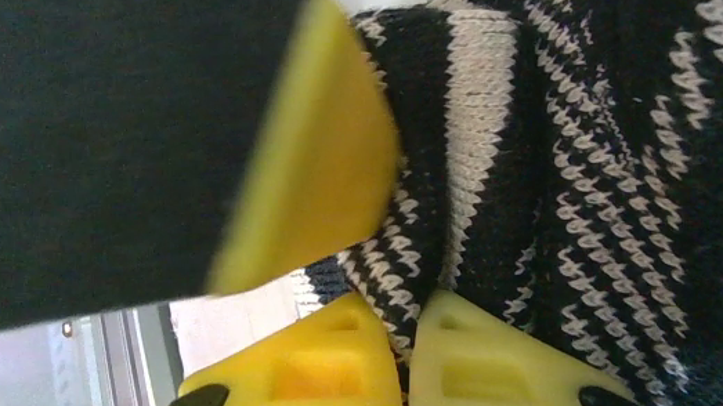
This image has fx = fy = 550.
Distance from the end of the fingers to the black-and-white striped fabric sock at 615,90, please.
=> 5.2 cm
